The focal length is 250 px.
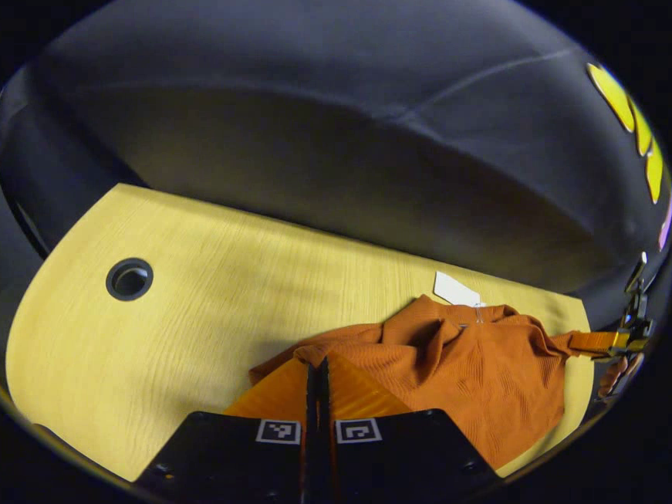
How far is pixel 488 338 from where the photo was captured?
21.7cm

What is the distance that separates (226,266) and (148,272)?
0.235 ft

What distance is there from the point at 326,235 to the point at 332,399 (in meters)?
0.188

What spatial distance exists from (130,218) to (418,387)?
318mm

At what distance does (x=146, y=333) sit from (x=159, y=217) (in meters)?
0.129

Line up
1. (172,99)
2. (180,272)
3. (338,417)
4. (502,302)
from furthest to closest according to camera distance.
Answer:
(502,302) > (180,272) > (172,99) > (338,417)

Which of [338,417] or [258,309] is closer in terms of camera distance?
[338,417]

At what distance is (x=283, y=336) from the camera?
7.00 inches

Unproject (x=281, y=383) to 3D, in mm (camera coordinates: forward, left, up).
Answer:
(96, 24, -69)

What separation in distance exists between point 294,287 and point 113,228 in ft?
0.646

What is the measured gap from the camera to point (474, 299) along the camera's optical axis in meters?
0.263

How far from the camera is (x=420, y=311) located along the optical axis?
0.707ft

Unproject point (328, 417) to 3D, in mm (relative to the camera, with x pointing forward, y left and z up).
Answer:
(73, 2, -71)

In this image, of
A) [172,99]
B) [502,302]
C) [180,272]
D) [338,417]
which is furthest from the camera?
[502,302]

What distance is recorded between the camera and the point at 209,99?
11.9 cm

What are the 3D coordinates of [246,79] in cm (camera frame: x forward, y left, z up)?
(11.0, 5.3, 12.2)

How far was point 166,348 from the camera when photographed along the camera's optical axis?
0.451 ft

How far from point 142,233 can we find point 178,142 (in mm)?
103

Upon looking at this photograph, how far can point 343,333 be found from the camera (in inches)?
7.47

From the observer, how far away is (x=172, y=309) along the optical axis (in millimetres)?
157

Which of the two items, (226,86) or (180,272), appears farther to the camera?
(180,272)

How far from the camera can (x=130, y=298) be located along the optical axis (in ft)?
0.487

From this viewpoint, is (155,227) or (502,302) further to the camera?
(502,302)
